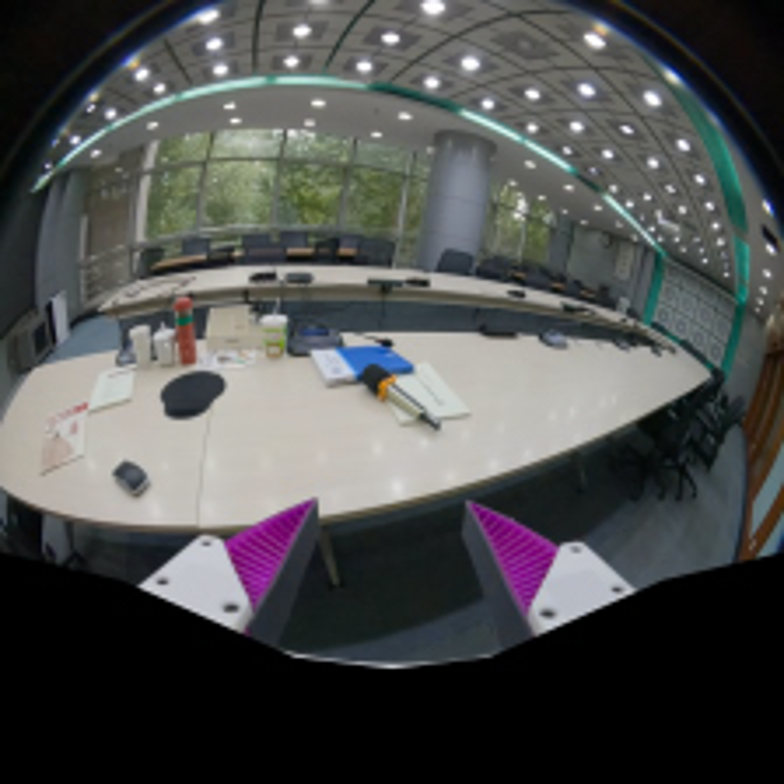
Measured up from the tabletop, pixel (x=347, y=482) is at 0.0 cm.
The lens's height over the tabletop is 45.4 cm.
